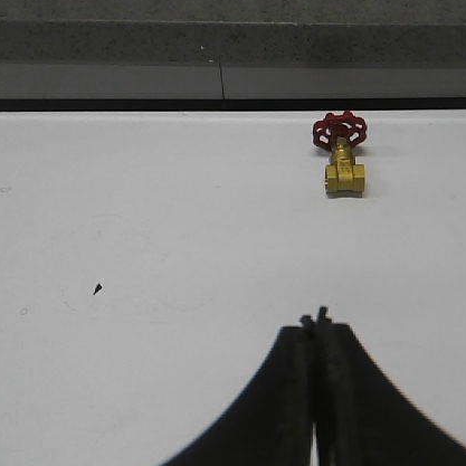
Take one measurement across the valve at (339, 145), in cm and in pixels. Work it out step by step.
Real size ≈ 7.2 cm
Edges: (339, 114), (339, 191)
Size in pixels = 191 − 114 = 77 px
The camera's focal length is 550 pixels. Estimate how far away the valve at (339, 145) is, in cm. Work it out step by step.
Distance = focal length × real size / size in pixels = 550 × 7.2 / 77 = 51.4 cm
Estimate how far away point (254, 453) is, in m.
0.071
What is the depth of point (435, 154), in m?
0.536
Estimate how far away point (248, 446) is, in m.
0.073
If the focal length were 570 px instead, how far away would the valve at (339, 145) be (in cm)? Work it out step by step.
Distance = focal length × real size / size in pixels = 570 × 7.2 / 77 = 53.3 cm
